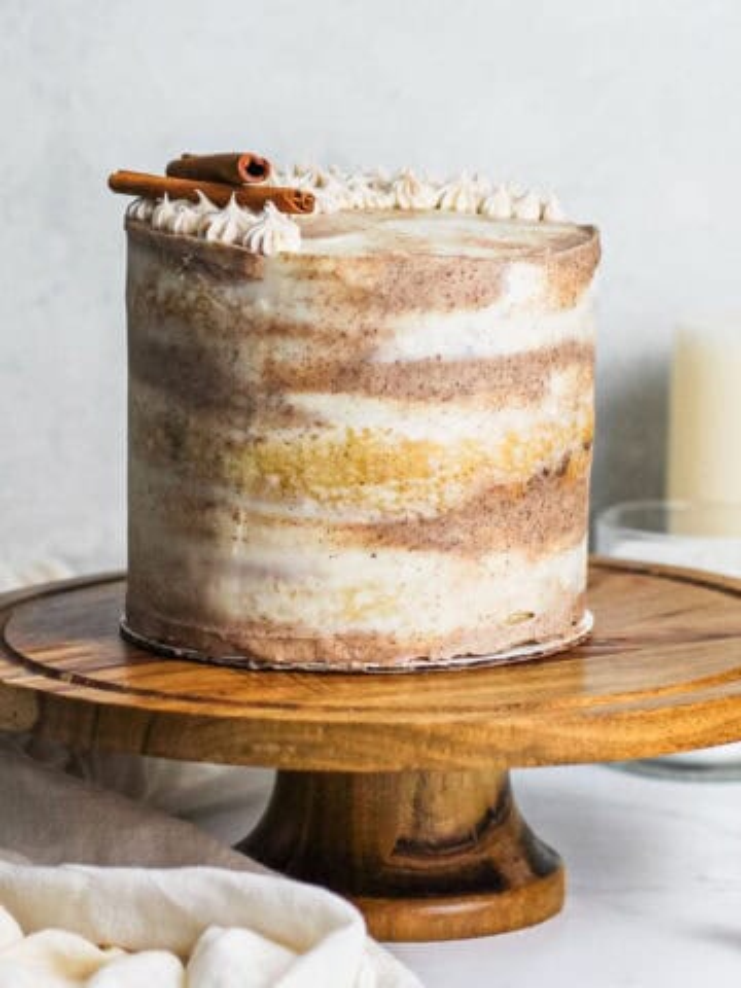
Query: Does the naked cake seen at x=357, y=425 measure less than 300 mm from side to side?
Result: Yes.
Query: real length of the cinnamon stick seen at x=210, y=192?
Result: I'd say 70 mm.
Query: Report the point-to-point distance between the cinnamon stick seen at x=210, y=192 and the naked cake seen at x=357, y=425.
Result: Looks like 117 mm.
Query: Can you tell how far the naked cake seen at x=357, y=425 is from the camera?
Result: About 1078 mm.
